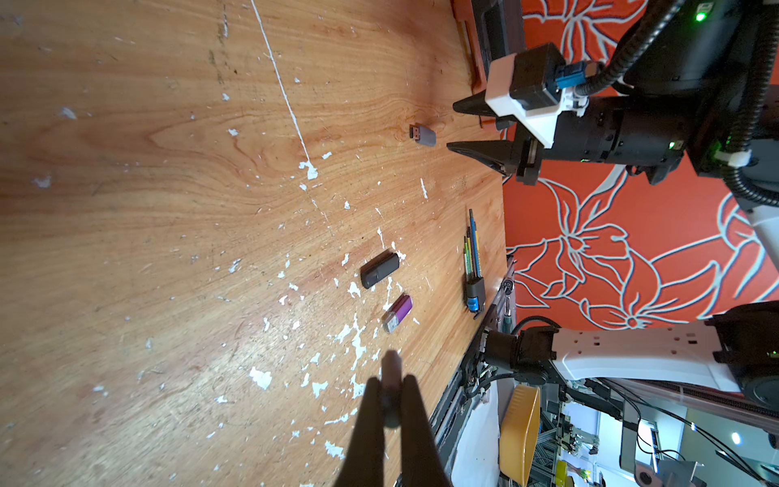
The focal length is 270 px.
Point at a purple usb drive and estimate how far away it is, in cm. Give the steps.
Pixel: (401, 307)
Edge pixels: (384, 328), (410, 297)
Size in pixels = sqrt((410 - 384)^2 + (328 - 297)^2) = 40 px
True size ≈ 4.7 cm
Distance = focal length * true size / size in pixels = 270 * 4.7 / 40 = 31.7 cm
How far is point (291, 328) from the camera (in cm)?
20.0
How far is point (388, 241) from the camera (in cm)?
29.3
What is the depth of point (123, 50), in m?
0.12
